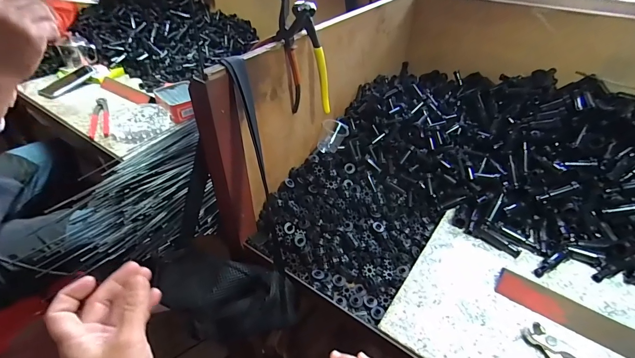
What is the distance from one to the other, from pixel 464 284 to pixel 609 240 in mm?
258

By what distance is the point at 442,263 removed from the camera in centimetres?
50.6

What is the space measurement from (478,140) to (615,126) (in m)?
0.213

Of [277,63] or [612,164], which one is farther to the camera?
[612,164]

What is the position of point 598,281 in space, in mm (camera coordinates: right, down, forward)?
(407, 149, 481)

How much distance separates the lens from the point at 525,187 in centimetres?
55.9

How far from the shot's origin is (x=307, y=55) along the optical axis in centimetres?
50.5

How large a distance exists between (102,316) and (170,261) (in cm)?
21.3

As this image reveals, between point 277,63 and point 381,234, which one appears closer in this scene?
point 277,63

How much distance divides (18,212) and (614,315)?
1344 millimetres

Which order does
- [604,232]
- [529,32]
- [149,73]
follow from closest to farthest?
[604,232], [529,32], [149,73]

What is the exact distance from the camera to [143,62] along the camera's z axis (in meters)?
1.075

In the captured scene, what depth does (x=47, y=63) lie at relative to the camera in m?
1.121

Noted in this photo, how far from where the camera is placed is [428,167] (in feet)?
1.967

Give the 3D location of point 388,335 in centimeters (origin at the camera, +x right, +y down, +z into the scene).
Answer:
(9.1, 19.8, 42.1)

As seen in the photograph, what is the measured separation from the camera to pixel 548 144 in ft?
1.936

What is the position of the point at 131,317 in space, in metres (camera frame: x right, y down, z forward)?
(-0.153, 0.114, 0.273)

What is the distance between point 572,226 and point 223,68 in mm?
570

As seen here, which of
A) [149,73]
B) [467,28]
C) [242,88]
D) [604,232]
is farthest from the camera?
[149,73]

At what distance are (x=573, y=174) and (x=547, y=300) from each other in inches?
9.04

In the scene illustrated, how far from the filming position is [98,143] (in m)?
0.767

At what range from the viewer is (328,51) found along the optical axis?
573mm

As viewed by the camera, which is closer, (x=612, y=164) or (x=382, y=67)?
(x=612, y=164)
